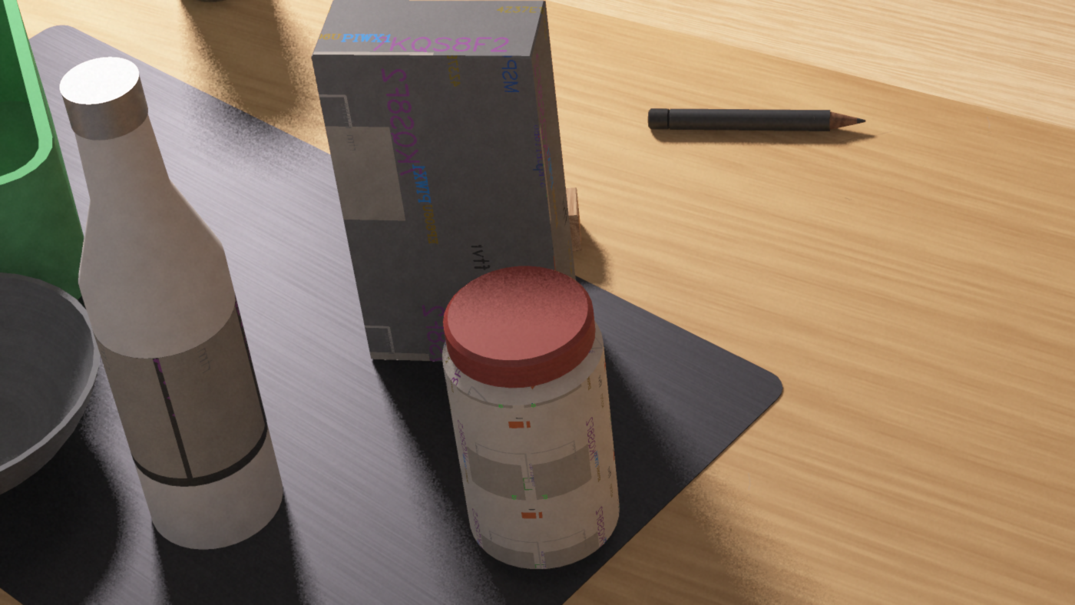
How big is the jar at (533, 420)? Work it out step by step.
Physical size ≈ 13.1 cm
Opposite edges: (509, 267), (556, 567)
Apparent size = √((556 − 509)² + (567 − 267)²) = 304 px
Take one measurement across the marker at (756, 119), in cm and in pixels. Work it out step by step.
Physical size ≈ 11.4 cm
Opposite edges: (648, 118), (865, 121)
Apparent size = √((865 − 648)² + (121 − 118)²) = 217 px
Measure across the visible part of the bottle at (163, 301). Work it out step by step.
Physical size ≈ 5.9 cm
Opposite edges: (90, 324), (231, 281)
Apparent size = √((231 − 90)² + (324 − 281)²) = 147 px
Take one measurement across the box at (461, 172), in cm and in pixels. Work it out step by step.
Physical size ≈ 10.1 cm
Opposite edges: (337, 186), (562, 162)
Apparent size = √((562 − 337)² + (186 − 162)²) = 226 px
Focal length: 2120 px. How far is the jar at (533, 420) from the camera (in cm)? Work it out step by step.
Depth = focal length × physical size / apparent size = 2120 × 13.1 / 304 = 91.4 cm
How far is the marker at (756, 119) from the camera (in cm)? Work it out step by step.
Depth = focal length × physical size / apparent size = 2120 × 11.4 / 217 = 111.4 cm
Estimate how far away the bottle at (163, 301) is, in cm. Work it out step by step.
Depth = focal length × physical size / apparent size = 2120 × 5.9 / 147 = 85.1 cm
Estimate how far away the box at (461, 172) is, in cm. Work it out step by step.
Depth = focal length × physical size / apparent size = 2120 × 10.1 / 226 = 94.7 cm
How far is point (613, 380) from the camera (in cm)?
98.9
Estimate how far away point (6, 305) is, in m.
1.02
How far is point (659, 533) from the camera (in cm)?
91.6
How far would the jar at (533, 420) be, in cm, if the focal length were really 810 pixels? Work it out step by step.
Depth = focal length × physical size / apparent size = 810 × 13.1 / 304 = 34.9 cm
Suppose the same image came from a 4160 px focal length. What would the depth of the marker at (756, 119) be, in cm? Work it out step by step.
Depth = focal length × physical size / apparent size = 4160 × 11.4 / 217 = 218.5 cm
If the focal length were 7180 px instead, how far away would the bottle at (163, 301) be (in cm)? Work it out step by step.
Depth = focal length × physical size / apparent size = 7180 × 5.9 / 147 = 288.2 cm
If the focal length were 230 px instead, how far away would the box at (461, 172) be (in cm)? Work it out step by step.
Depth = focal length × physical size / apparent size = 230 × 10.1 / 226 = 10.3 cm
